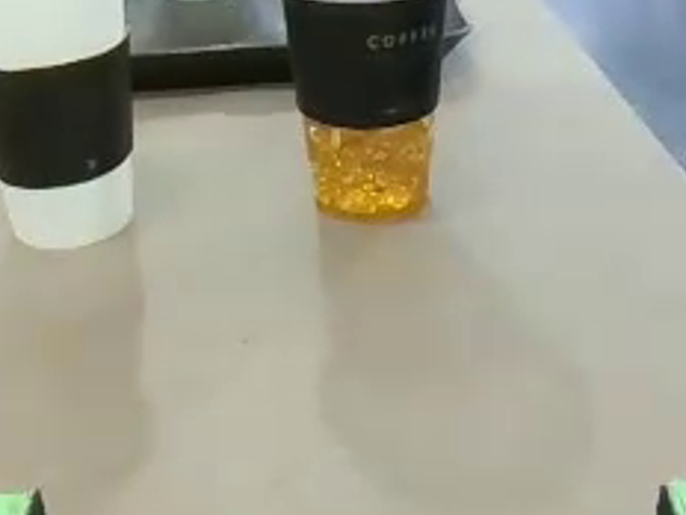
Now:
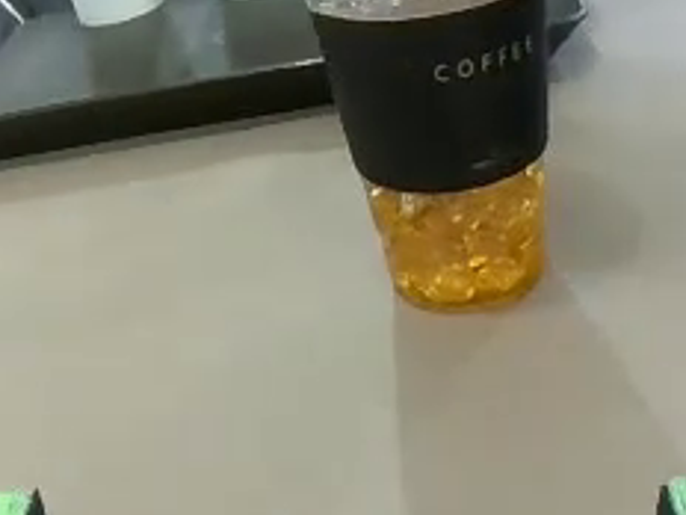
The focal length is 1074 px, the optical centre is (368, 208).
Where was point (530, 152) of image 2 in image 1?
[425, 108]
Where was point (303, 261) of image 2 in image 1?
[244, 186]
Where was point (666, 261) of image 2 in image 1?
[515, 201]
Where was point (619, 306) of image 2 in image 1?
[479, 226]
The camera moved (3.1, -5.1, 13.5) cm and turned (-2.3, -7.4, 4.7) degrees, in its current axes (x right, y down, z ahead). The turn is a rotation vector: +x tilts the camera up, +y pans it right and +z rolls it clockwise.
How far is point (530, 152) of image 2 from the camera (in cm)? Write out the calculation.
Same point in image 1: (425, 108)
Lens distortion: small
Corrected for the turn = (425, 108) rotated by (2.3, 7.4, -4.7) degrees = (556, 52)
Disparity in y = 52 − 152 = -100 px
Pixels from centre = 52 − 208 = -156 px
Depth = (focal length × move down − pixels from centre × move ahead) ÷ disparity = (1074 × (-5.1) − (-156) × 13.5) ÷ (-100) = (-5477.4 − (-2106)) ÷ (-100) = -3371.4 ÷ (-100) = 33.7 cm
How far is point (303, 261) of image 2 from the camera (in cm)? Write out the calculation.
Same point in image 1: (244, 186)
Lens distortion: small
Corrected for the turn = (244, 186) rotated by (2.3, 7.4, -4.7) degrees = (380, 148)
Disparity in y = 148 − 261 = -113 px
Pixels from centre = 148 − 208 = -60 px
Depth = (focal length × move down − pixels from centre × move ahead) ÷ disparity = (1074 × (-5.1) − (-60) × 13.5) ÷ (-113) = (-5477.4 − (-810)) ÷ (-113) = -4667.4 ÷ (-113) = 41.3 cm
